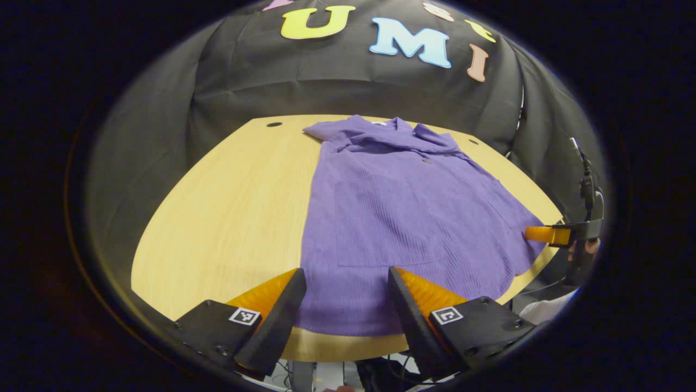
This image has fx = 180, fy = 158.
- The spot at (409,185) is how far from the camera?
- 28.1 cm.
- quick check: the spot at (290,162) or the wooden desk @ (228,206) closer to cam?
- The wooden desk @ (228,206).
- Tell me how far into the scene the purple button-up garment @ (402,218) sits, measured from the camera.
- 22.6 cm.
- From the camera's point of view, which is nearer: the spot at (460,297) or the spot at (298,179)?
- The spot at (460,297).
